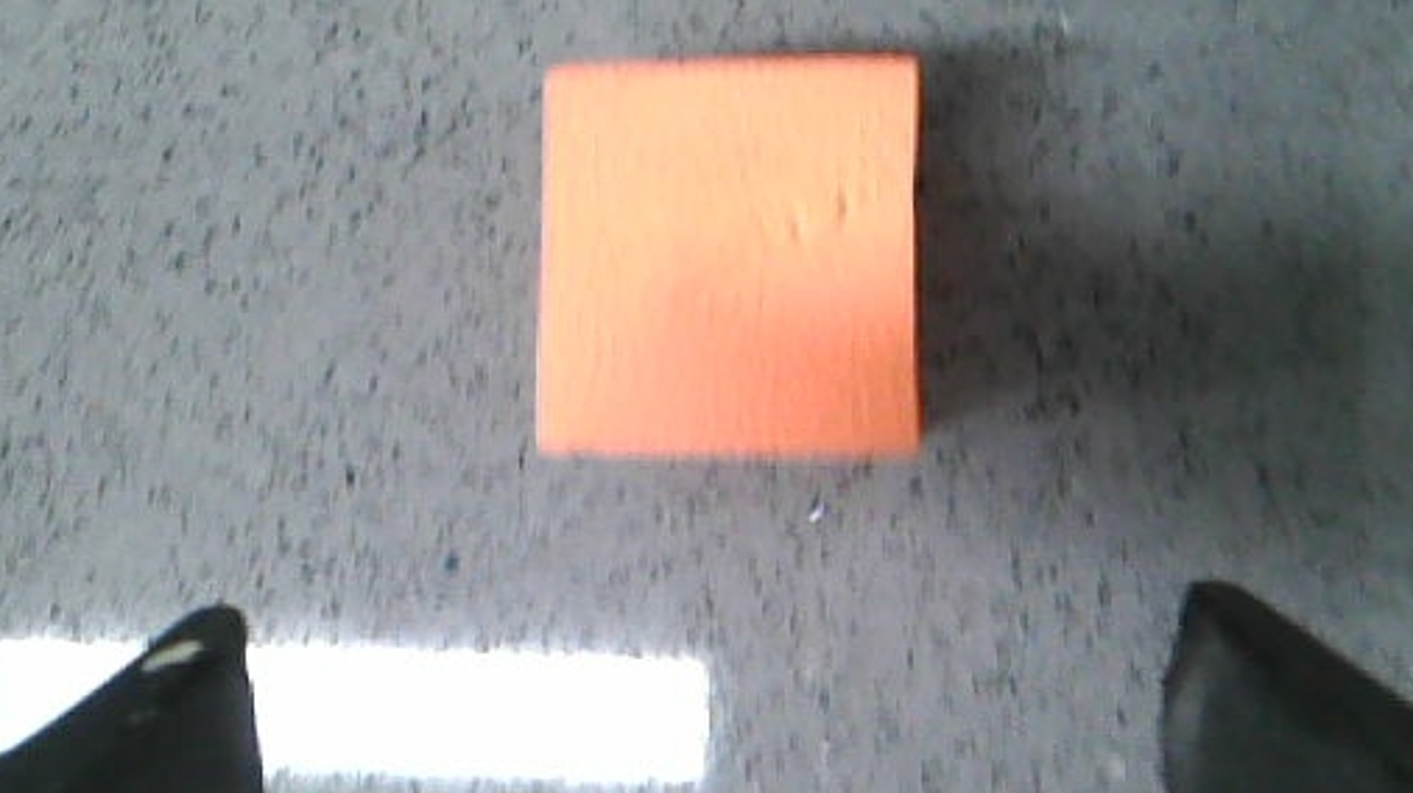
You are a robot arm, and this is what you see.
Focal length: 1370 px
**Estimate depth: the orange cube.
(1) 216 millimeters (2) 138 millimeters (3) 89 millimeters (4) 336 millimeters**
1

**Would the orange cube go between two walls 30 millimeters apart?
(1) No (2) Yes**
1

